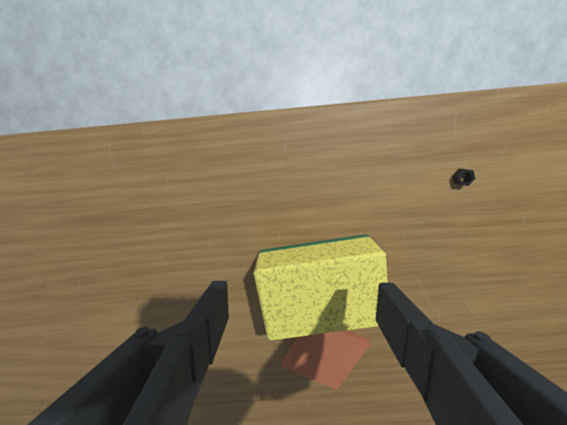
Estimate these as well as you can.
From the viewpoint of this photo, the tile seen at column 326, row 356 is 24 centimeters away.
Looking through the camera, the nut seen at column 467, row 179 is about 20 centimeters away.
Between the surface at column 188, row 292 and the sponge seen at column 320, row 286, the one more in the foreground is the sponge seen at column 320, row 286.
